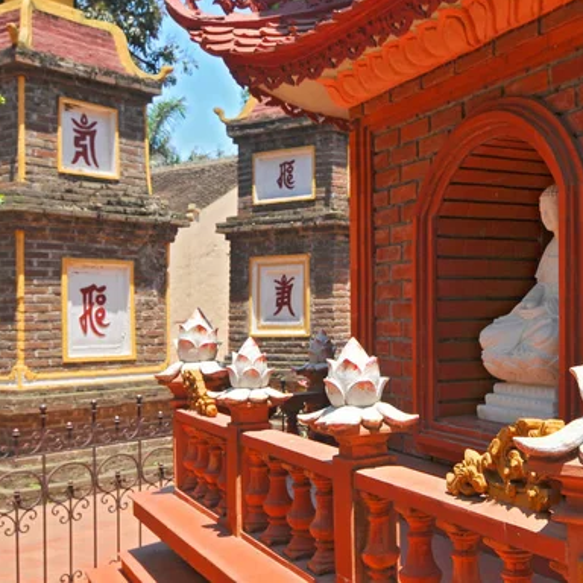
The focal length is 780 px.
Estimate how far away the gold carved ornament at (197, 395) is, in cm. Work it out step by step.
Edges: (192, 368), (206, 416)
Physical size: about 34.4 cm
Size in the image = sqrt((206 - 192)^2 + (416 - 368)^2) = 50 px
Depth = focal length * physical size / size in the image = 780 * 34.4 / 50 = 536.6 cm
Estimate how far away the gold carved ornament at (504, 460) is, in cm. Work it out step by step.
Edges: (446, 490), (558, 490)
Physical size: about 36.4 cm
Size in the image = 558 - 446 = 112 px
Depth = focal length * physical size / size in the image = 780 * 36.4 / 112 = 253.5 cm
